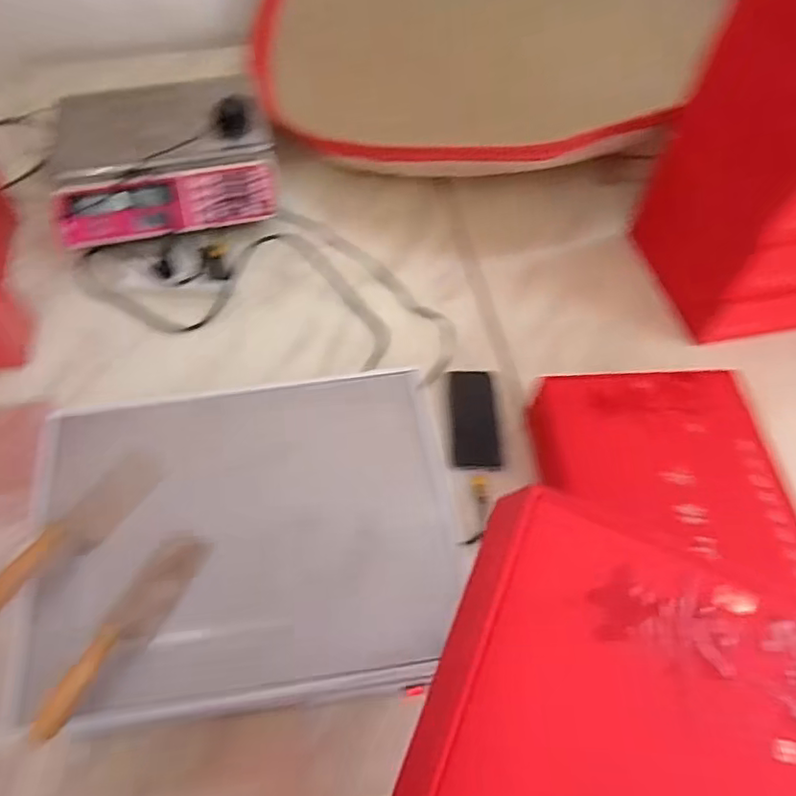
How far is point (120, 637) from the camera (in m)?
0.51
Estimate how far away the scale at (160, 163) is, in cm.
96.8
